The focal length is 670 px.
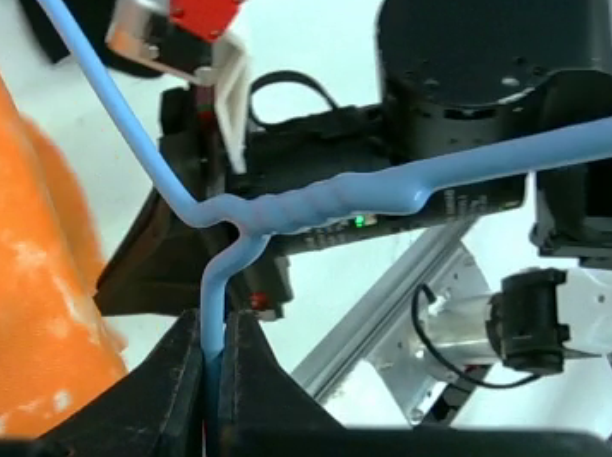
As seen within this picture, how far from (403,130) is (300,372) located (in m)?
0.387

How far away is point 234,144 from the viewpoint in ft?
0.832

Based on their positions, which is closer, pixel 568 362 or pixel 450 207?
pixel 450 207

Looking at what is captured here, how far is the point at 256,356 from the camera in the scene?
109mm

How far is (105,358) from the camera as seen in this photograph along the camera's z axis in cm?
20.5

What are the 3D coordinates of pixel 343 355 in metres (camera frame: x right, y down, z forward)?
(0.033, 0.117, 0.617)

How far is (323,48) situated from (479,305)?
29.7 centimetres

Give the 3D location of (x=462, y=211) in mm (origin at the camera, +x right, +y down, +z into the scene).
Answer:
(63, -7, 282)

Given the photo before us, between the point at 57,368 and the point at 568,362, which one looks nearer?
the point at 57,368

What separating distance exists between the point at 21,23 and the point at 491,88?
39.5 cm

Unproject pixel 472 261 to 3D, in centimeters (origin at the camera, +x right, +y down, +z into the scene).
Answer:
(18.2, 3.7, 76.0)

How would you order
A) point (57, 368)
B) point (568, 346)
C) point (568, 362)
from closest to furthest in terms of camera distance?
point (57, 368), point (568, 346), point (568, 362)

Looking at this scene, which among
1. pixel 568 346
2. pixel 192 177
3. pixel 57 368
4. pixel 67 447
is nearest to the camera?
pixel 67 447

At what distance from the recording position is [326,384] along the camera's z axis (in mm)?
579

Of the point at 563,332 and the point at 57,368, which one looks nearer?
the point at 57,368

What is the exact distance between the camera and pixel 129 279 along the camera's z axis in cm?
30.9

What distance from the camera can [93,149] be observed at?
494 mm

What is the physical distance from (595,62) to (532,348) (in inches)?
16.40

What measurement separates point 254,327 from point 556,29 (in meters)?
0.139

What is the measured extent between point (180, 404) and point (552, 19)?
0.172 meters

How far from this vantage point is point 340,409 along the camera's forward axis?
0.593 meters

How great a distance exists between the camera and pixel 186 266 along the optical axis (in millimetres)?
298

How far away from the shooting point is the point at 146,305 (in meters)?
0.327
